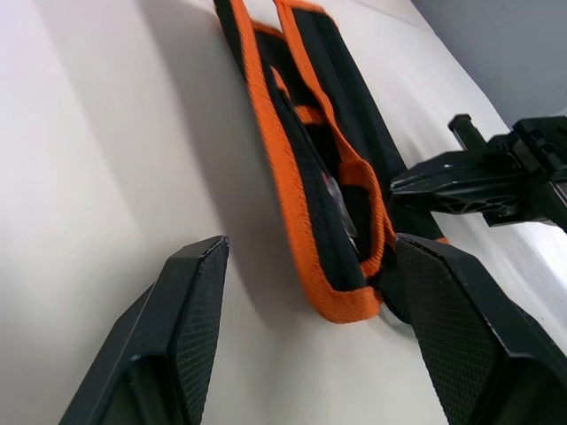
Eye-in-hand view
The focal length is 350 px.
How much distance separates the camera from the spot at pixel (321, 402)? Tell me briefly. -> Looks like 10.6 cm.
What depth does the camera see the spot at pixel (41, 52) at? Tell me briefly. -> The camera is 11.2 cm from the spot at pixel (41, 52).
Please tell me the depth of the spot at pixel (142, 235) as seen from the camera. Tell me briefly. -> Its depth is about 10.1 cm.
